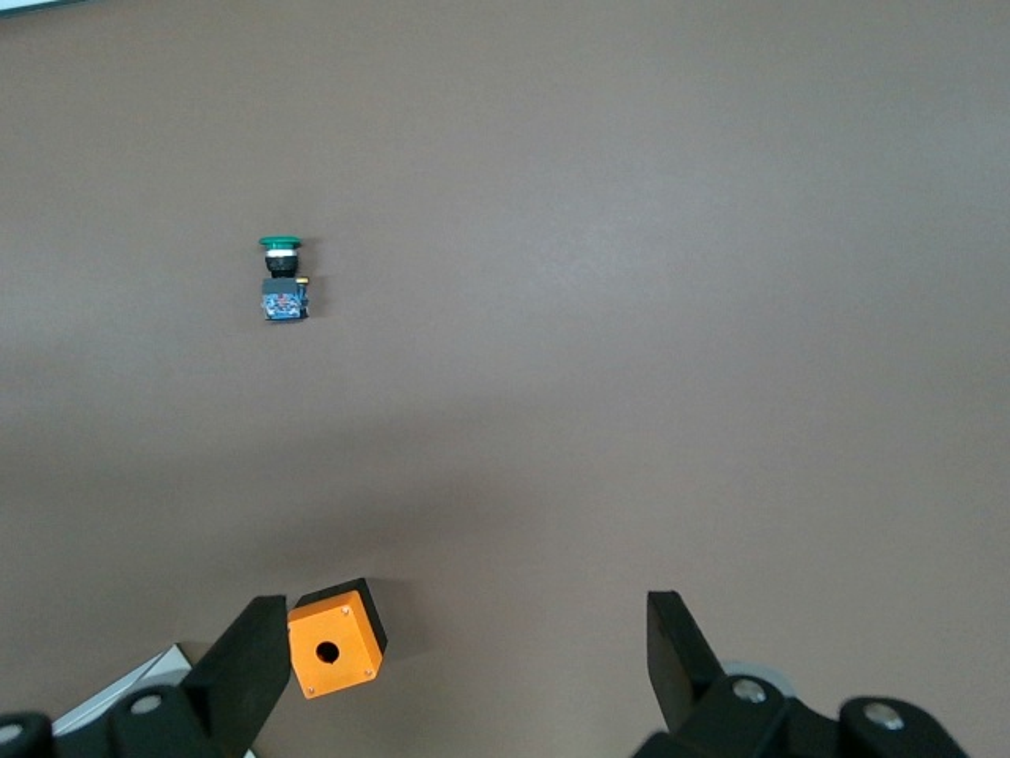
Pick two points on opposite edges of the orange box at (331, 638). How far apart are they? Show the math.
Physical size: about 8.8 cm
Opposite edges: (319, 597), (347, 688)
Size in the image = sqrt((347 - 319)^2 + (688 - 597)^2) = 95 px
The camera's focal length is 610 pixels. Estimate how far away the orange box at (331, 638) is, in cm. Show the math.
Depth = focal length * physical size / size in the image = 610 * 8.8 / 95 = 56.5 cm
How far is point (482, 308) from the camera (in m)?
0.602
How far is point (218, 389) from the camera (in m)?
0.608
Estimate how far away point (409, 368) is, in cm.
60.8
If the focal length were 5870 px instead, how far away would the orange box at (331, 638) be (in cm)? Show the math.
Depth = focal length * physical size / size in the image = 5870 * 8.8 / 95 = 543.7 cm
